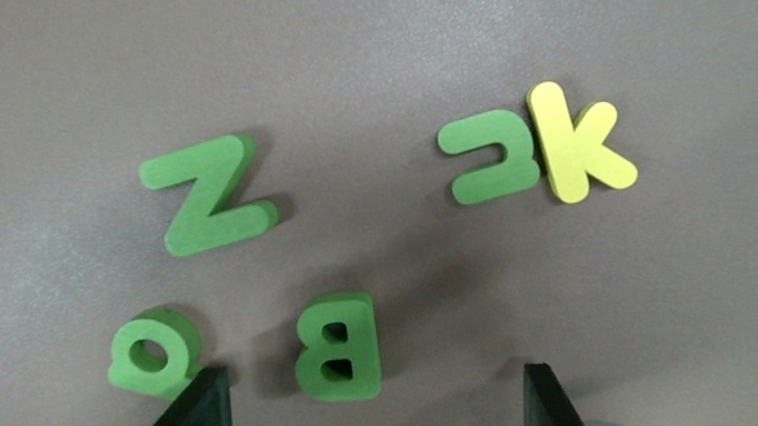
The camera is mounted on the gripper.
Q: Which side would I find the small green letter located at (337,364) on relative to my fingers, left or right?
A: left
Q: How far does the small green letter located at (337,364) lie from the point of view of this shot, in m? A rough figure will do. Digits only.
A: 0.15
